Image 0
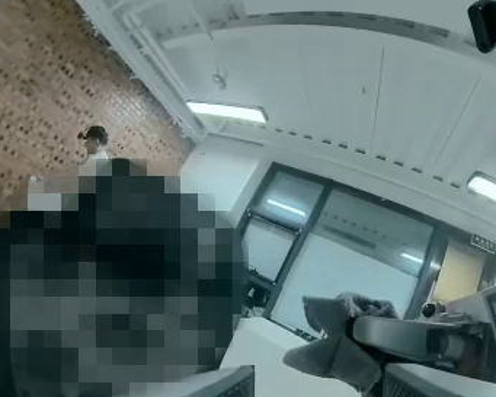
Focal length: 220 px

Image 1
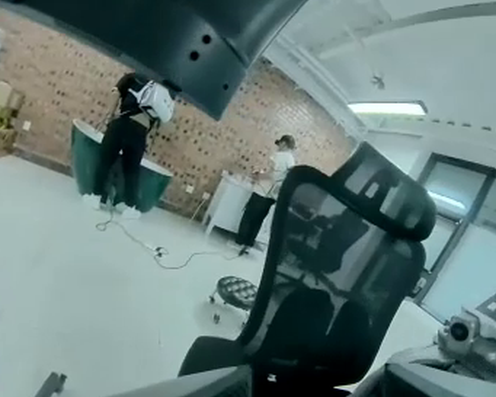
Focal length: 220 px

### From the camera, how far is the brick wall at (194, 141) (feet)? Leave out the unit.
10.5

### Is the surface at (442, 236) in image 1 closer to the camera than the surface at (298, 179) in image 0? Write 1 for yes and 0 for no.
1

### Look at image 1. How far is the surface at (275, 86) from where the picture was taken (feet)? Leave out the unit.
10.9

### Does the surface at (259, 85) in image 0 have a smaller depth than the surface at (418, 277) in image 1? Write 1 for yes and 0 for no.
0

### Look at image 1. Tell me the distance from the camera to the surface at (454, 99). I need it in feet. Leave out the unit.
6.2

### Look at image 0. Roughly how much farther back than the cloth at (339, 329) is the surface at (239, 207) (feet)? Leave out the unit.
10.5

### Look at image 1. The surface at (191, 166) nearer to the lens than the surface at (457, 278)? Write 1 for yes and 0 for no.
0

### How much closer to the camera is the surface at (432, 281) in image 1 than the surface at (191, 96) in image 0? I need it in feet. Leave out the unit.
5.1

